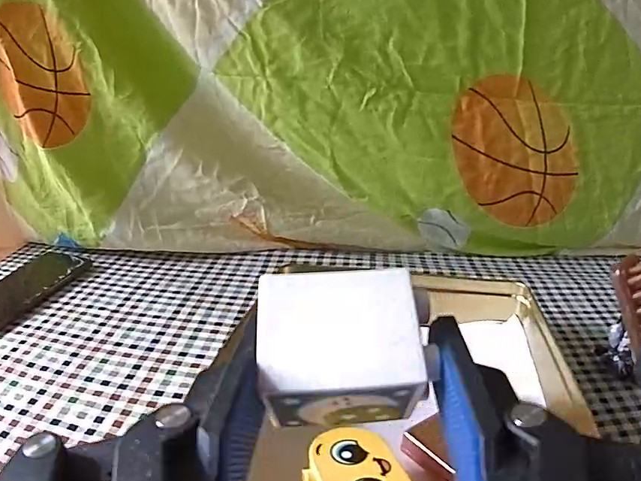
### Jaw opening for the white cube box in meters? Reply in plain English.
0.037 metres

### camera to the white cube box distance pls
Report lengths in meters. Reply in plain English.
0.098 metres, roughly.

